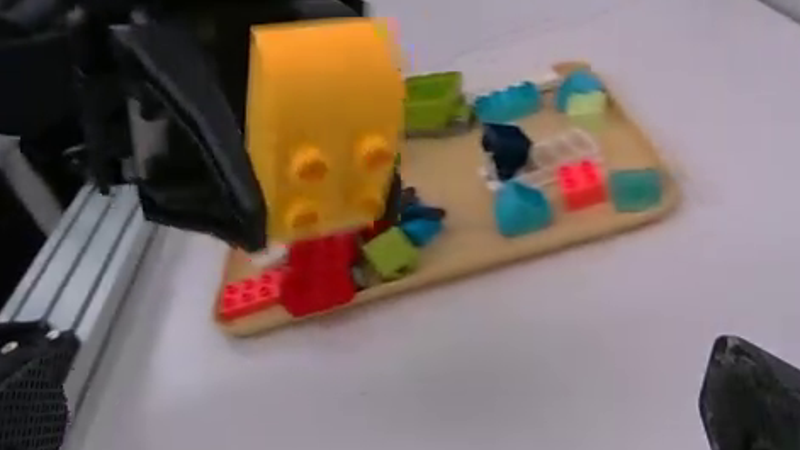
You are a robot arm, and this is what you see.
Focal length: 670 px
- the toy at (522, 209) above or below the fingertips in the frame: above
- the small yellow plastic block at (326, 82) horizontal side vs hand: left
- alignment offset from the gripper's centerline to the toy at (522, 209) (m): 0.107 to the right / 0.197 down
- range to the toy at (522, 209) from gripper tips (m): 0.420
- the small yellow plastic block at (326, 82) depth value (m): 0.146
